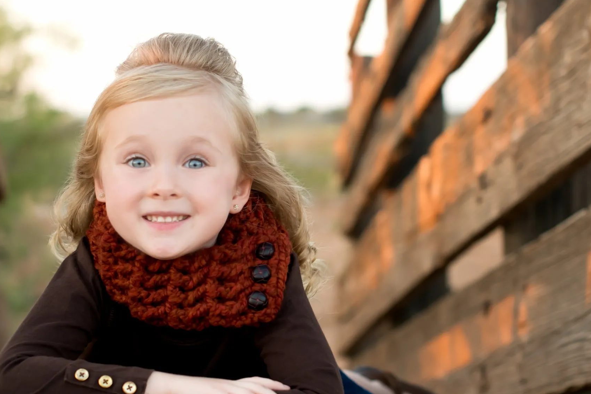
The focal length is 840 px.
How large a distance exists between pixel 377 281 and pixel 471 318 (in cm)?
139

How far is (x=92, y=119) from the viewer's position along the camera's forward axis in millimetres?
1655

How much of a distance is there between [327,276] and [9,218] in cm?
748

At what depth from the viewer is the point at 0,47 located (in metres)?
8.70

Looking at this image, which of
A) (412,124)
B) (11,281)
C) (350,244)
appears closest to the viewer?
(412,124)

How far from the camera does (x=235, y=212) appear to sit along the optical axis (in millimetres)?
1665

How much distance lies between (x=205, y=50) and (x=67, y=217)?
49cm

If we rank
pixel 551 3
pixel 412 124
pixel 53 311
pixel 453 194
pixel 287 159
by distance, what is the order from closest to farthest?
1. pixel 53 311
2. pixel 551 3
3. pixel 453 194
4. pixel 412 124
5. pixel 287 159

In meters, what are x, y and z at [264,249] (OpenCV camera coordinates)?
(-0.06, 0.10, 1.60)

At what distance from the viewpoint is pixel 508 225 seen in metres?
2.86

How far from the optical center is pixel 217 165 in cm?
154

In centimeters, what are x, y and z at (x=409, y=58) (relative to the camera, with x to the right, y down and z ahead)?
(60, -73, 447)

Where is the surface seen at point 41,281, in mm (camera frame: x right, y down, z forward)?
(-3453, 1154, 11346)

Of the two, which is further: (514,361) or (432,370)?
(432,370)

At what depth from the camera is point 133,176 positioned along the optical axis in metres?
1.50

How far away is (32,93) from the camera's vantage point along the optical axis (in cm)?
871

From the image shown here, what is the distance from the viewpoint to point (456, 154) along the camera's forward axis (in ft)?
10.5

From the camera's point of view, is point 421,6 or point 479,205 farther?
point 421,6

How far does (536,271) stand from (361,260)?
2.46 metres

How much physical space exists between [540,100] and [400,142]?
168 centimetres

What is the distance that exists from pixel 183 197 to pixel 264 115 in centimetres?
2800

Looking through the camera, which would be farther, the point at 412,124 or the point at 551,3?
the point at 412,124

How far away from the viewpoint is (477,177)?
2941 mm
